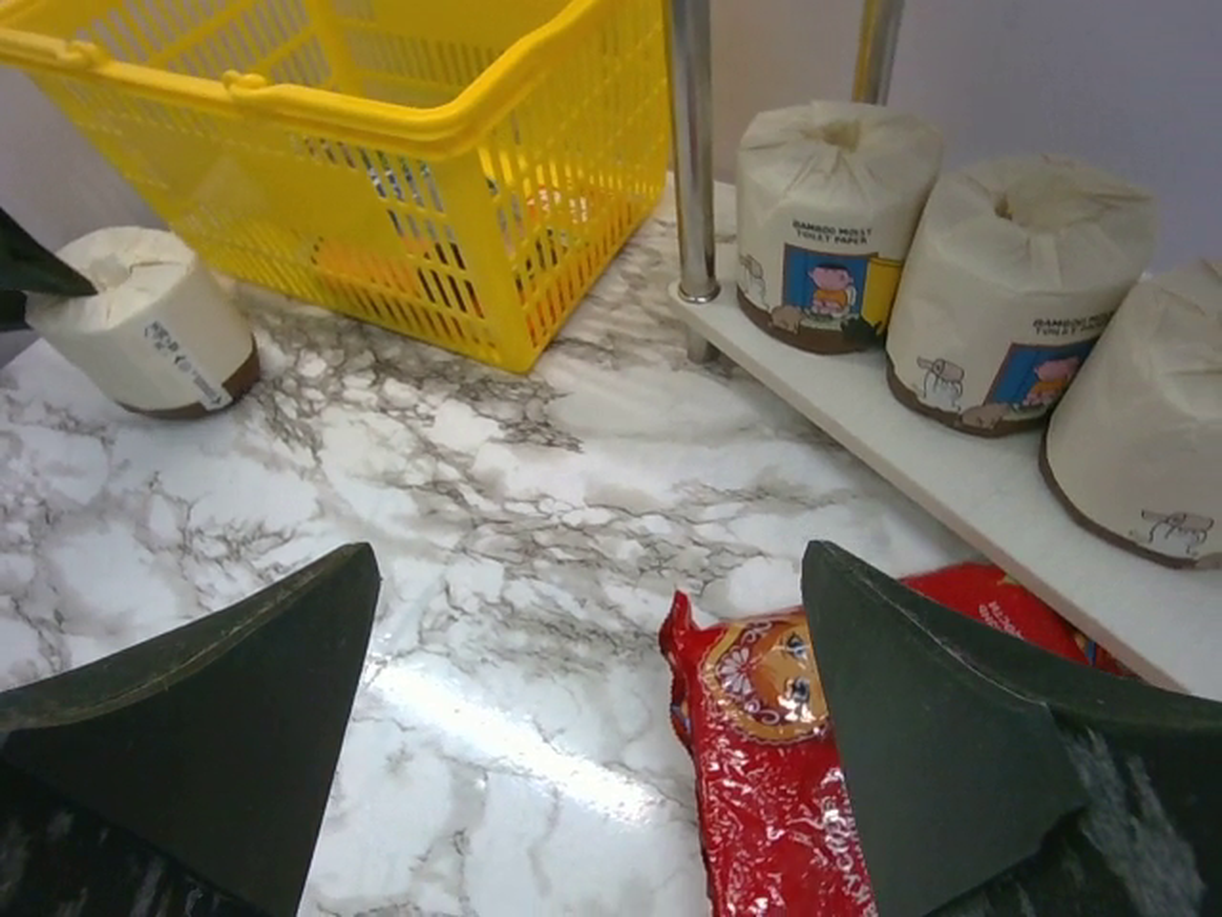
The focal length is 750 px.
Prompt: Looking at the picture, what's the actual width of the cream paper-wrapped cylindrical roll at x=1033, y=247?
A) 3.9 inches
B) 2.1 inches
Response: A)

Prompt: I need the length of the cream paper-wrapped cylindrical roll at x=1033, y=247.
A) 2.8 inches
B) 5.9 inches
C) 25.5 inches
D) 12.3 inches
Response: B)

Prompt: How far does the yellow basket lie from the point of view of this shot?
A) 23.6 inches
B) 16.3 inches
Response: B)

